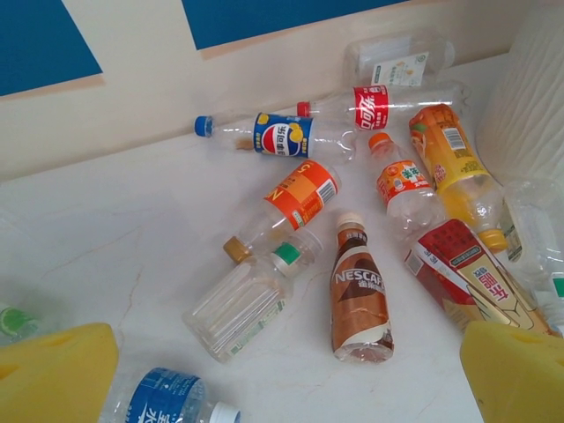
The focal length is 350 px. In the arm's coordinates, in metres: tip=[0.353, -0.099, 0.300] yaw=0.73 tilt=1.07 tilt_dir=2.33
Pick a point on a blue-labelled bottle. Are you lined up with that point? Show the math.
Blue-labelled bottle: at (168, 401)
Going straight down, the gripper lands at: (308, 422)
Gap right in the picture ≈ -0.115 m
Gap up in the picture ≈ 0.011 m
Picture right, in the arm's axes = (cos(yaw), sin(yaw)) = (cos(0.73), sin(0.73)) = (0.745, 0.667)
Picture up, in the arm's axes = (-sin(yaw), cos(yaw)) = (-0.667, 0.745)
Move = gap right × picture right + gap up × picture up = -0.115 × (0.745, 0.667) + 0.011 × (-0.667, 0.745) = (-0.093, -0.069) m
Goal = tip + move = (0.353, -0.099) + (-0.093, -0.069) = (0.260, -0.168) m
Length of the move = √((-0.093)² + (-0.069)²) = 0.116 m
Lined up (within 0.02 m)? 0.116 ≥ 0.02, so no
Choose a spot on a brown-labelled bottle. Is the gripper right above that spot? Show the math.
Brown-labelled bottle: at (360, 295)
Going straight down, the gripper lands at: (308, 422)
Gap right in the picture ≈ 0.055 m
Gap up in the picture ≈ 0.098 m
Picture right, in the arm's axes = (cos(yaw), sin(yaw)) = (cos(0.73), sin(0.73)) = (0.745, 0.667)
Picture up, in the arm's axes = (-sin(yaw), cos(yaw)) = (-0.667, 0.745)
Move = gap right × picture right + gap up × picture up = 0.055 × (0.745, 0.667) + 0.098 × (-0.667, 0.745) = (-0.024, 0.110) m
Goal = tip + move = (0.353, -0.099) + (-0.024, 0.110) = (0.329, 0.011) m
Length of the move = √((-0.024)² + 0.110²) = 0.113 m
Lined up (within 0.02 m)? 0.113 ≥ 0.02, so no
